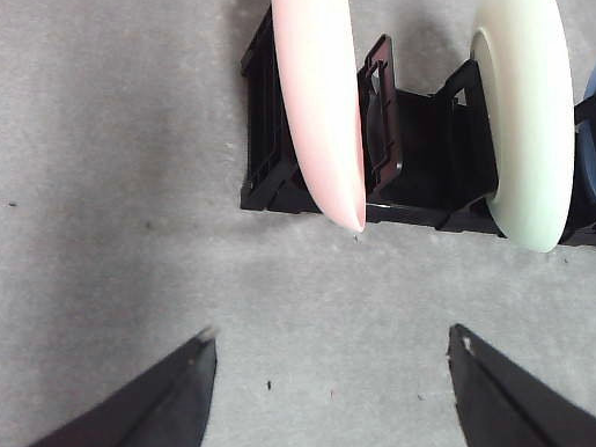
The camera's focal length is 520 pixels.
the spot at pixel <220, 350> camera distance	0.326 m
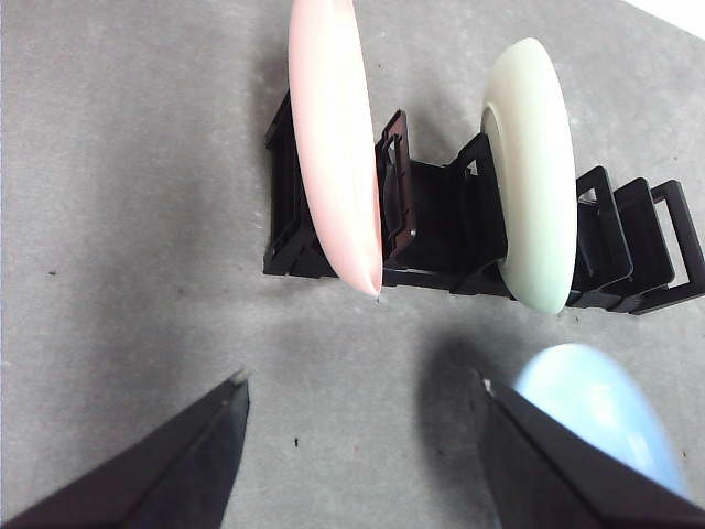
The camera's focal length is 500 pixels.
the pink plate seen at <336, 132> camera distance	0.231 m
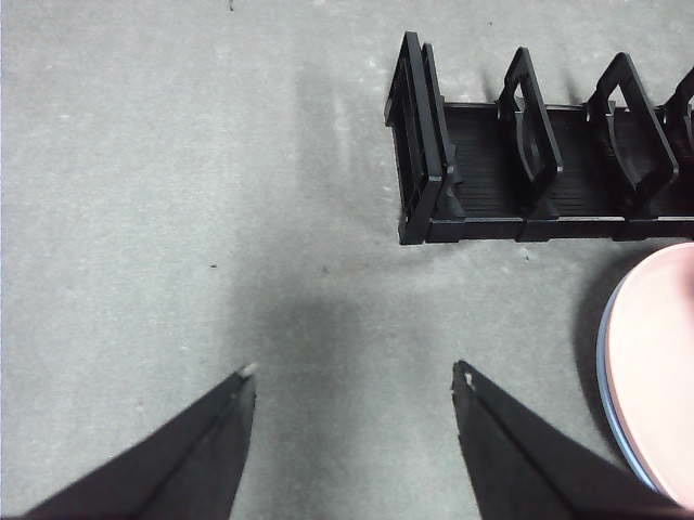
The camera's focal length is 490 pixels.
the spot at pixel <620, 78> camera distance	0.351 m
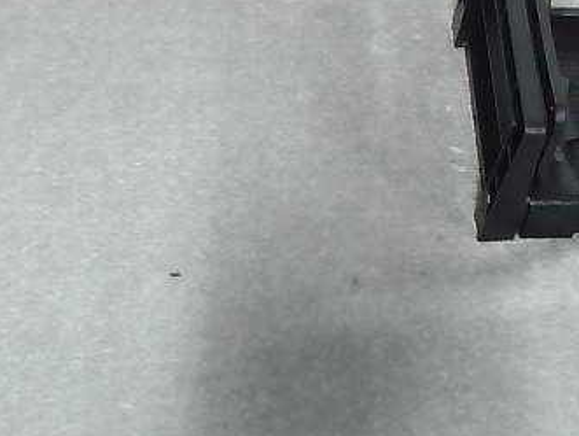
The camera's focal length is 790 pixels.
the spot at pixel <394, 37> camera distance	0.394 m
